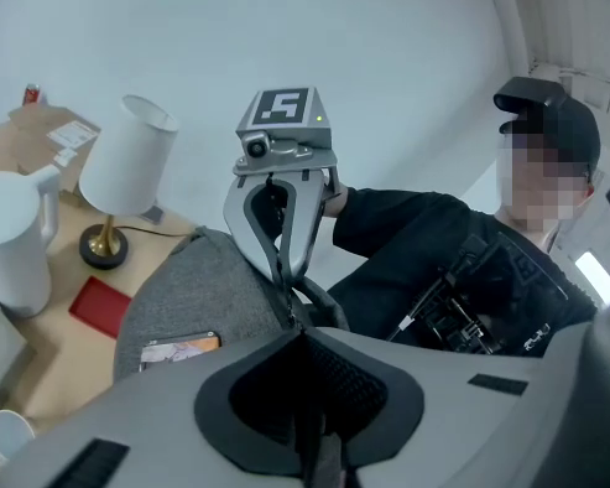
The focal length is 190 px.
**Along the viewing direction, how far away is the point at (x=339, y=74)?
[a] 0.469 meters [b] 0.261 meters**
[a]

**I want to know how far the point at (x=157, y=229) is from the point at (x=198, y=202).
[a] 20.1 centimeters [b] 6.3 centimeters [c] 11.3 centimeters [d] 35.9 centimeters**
[a]

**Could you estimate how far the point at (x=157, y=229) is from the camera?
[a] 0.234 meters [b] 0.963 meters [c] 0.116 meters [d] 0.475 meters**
[d]

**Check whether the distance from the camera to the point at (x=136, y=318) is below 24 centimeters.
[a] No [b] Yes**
[b]

